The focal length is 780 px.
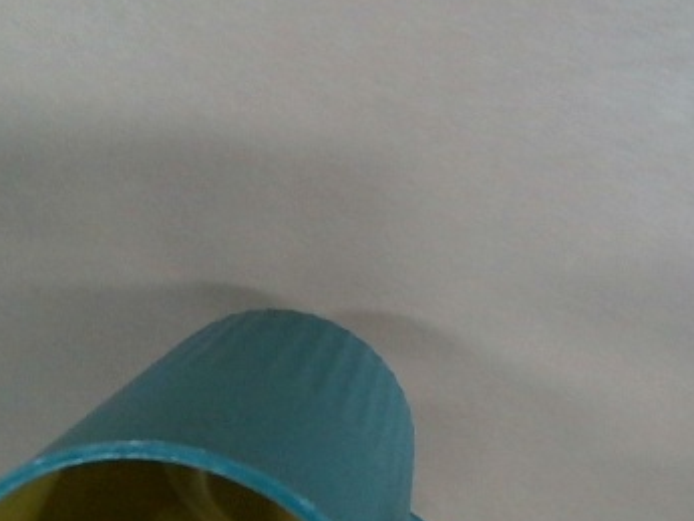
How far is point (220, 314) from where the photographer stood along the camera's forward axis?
0.845 ft

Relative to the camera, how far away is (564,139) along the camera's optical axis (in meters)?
0.236

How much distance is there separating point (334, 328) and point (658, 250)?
10.6cm

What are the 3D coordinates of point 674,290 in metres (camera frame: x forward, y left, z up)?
(0.240, -0.105, -0.010)

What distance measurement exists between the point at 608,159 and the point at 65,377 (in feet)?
0.618

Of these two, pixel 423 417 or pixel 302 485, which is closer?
pixel 302 485

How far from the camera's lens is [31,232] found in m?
0.260

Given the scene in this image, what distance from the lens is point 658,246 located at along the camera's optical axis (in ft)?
0.781

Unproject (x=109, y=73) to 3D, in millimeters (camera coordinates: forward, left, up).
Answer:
(247, 71, 56)

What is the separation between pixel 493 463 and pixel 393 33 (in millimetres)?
142

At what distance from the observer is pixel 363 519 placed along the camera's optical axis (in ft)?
0.461

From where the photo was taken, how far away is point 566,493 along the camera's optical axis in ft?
0.837

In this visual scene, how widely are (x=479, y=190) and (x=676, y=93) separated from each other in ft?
0.220

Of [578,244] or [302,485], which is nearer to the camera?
[302,485]

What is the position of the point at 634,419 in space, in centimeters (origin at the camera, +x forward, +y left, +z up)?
(24.8, -9.6, -5.3)

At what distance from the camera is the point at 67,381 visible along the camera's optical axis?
0.871 feet

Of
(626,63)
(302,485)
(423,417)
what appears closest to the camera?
(302,485)

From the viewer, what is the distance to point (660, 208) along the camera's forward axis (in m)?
0.236

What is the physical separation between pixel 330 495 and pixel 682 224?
0.156 meters

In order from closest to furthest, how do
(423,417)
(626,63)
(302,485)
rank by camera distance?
(302,485), (626,63), (423,417)

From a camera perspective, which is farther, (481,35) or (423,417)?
(423,417)

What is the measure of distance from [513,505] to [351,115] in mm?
140

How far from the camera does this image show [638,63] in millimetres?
230
